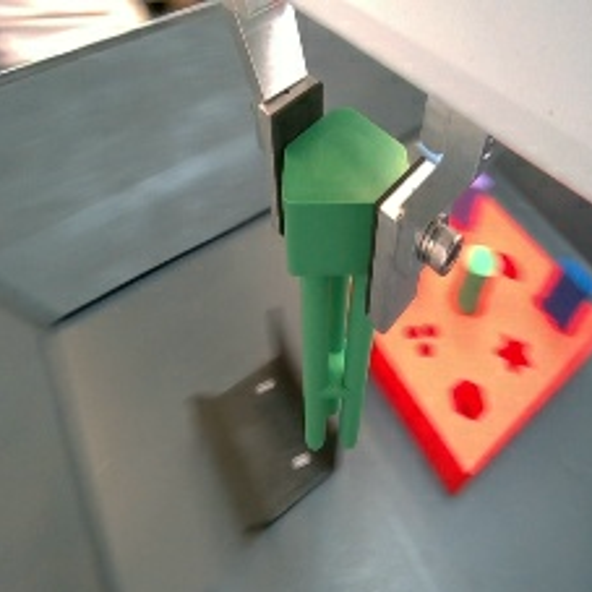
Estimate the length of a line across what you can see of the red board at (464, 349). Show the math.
Actual size ≈ 23.7 cm
Edge pixels: (402, 415), (551, 258)
Apparent size = √((551 − 402)² + (415 − 258)²) = 216 px
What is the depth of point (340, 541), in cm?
39.0
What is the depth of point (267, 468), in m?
0.412
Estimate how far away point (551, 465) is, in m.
0.427
